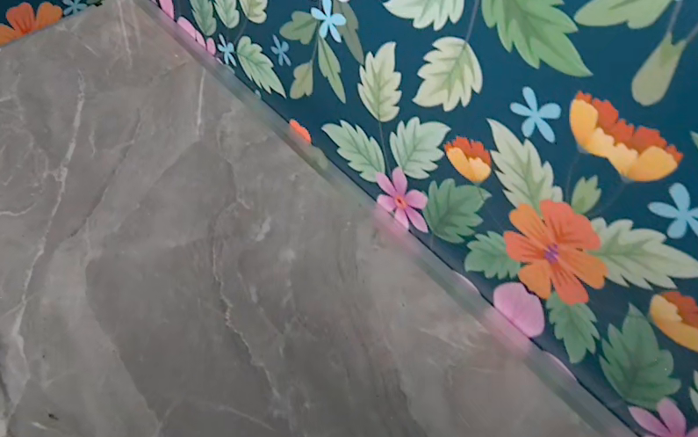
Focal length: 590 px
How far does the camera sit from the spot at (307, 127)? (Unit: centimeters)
In this image, the depth of the spot at (307, 127) is roughly 57.6 centimeters.

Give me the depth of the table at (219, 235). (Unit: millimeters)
From the viewpoint of this photo, the table at (219, 235) is 503 millimeters away.

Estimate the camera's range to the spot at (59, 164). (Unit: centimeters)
The spot at (59, 164) is at a depth of 52.6 centimeters.

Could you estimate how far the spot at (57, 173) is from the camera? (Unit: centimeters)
Seen from the camera, the spot at (57, 173) lies at a depth of 52.0 centimeters.

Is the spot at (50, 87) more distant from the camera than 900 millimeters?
No.

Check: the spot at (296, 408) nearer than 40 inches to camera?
Yes.

